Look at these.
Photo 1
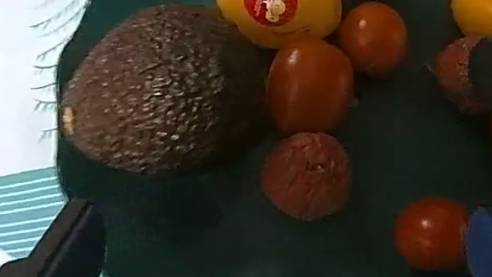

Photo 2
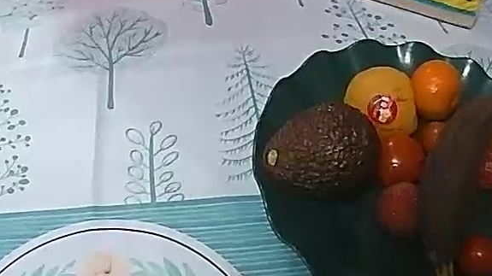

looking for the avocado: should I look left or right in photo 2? Right
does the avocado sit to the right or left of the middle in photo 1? Left
